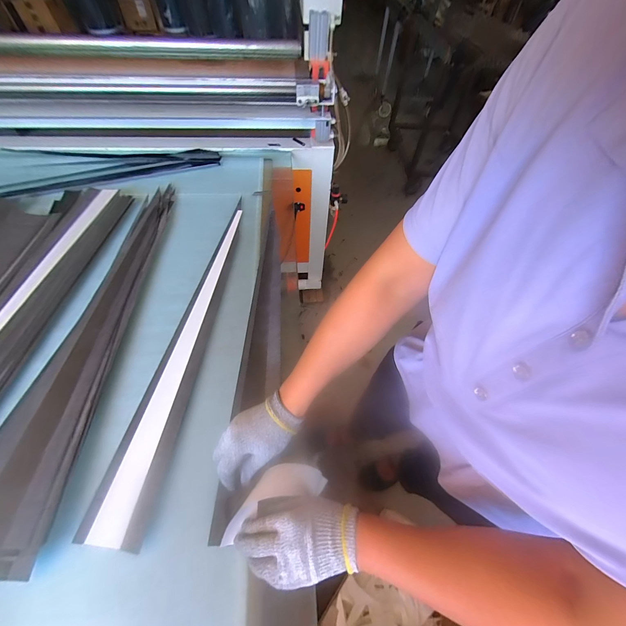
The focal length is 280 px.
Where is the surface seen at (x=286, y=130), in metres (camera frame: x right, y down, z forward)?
(-0.098, -0.668, 1.015)

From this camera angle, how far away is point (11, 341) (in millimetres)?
543

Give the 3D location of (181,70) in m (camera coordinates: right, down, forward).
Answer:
(-0.415, -0.760, 0.871)

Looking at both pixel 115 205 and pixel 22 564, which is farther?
pixel 115 205

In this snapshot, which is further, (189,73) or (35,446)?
(189,73)

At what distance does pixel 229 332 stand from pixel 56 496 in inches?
13.77

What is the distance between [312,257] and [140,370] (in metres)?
1.091

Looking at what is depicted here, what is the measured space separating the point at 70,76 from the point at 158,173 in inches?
15.04

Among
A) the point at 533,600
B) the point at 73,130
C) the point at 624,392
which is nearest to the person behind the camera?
the point at 624,392

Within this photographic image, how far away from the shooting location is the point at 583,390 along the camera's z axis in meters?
0.166

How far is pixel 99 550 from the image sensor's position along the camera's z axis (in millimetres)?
372

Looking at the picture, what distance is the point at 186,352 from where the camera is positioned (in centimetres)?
53.6

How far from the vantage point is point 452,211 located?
0.254 m

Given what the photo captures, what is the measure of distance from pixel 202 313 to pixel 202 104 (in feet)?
2.453

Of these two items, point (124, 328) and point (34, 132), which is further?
point (34, 132)

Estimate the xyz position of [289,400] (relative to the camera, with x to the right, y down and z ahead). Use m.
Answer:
(-0.032, 0.115, 0.366)

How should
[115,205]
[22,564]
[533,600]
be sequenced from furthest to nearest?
[115,205]
[22,564]
[533,600]

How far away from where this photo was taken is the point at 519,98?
19.0cm

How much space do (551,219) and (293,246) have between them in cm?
125.8

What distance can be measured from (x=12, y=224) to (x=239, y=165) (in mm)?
657

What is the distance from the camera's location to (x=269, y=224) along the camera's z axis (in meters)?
0.788

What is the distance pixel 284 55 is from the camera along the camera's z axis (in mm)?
1290

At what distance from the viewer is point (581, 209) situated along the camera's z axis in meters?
0.165
